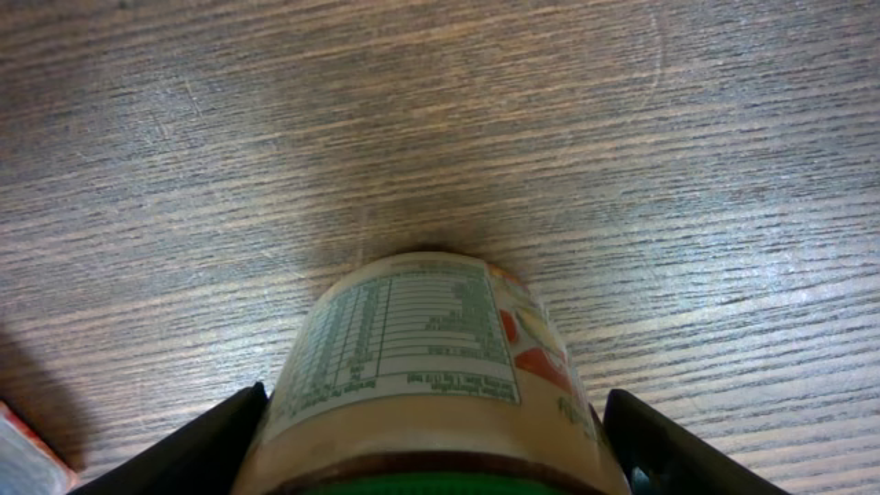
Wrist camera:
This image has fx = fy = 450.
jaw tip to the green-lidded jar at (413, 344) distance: 3 centimetres
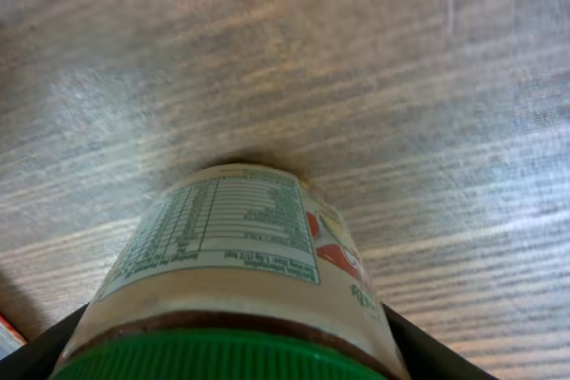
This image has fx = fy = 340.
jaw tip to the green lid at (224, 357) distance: 5 centimetres
